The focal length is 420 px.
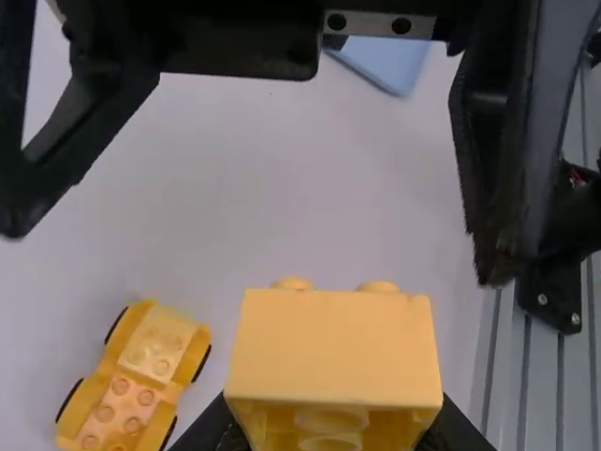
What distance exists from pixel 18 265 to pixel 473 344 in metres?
0.370

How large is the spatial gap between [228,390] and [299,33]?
0.098m

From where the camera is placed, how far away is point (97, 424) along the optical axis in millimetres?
234

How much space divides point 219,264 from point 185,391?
0.094m

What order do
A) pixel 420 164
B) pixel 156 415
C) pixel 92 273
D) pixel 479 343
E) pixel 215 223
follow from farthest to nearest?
pixel 420 164, pixel 479 343, pixel 215 223, pixel 92 273, pixel 156 415

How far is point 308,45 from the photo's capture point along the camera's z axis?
0.122m

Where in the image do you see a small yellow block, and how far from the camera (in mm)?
(335,346), 65 mm

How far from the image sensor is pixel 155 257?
0.310 metres

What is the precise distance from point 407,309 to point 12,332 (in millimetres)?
276

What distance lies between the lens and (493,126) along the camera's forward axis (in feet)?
0.328

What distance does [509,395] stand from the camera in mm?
338

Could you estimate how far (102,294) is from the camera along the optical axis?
0.286 metres

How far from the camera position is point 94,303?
0.282 m

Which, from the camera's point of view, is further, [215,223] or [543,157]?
[215,223]

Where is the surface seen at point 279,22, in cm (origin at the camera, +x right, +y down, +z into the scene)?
(-0.6, -5.7, 11.9)

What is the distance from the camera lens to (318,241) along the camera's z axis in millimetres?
369

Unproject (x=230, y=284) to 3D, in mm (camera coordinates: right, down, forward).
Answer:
(-53, 45, 322)

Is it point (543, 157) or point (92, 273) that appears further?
point (92, 273)
